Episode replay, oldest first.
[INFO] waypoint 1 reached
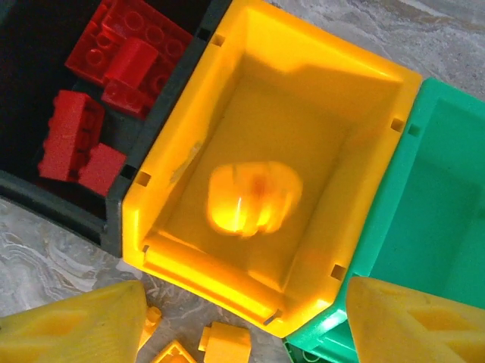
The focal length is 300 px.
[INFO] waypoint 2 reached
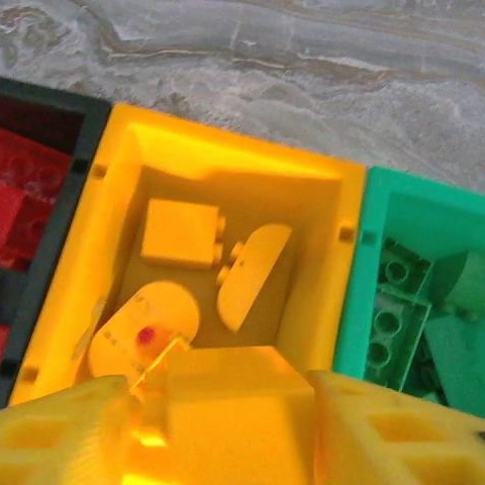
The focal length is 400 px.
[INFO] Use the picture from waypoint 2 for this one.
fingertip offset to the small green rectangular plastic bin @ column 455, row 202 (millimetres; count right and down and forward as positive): (108, -13, 97)
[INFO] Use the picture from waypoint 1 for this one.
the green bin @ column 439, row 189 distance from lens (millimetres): 236
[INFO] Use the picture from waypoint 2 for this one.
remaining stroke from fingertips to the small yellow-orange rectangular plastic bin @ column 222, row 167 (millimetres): 123
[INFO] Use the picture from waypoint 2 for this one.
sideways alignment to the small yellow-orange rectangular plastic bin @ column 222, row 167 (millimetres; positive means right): 4
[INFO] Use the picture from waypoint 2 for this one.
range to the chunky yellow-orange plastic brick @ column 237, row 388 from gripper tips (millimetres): 17
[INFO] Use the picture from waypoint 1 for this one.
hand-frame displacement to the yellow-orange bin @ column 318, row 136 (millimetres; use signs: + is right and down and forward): (59, -4, 159)
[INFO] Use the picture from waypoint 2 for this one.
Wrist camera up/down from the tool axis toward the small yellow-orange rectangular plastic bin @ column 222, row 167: up
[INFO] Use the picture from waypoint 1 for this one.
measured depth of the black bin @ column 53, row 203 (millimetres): 191
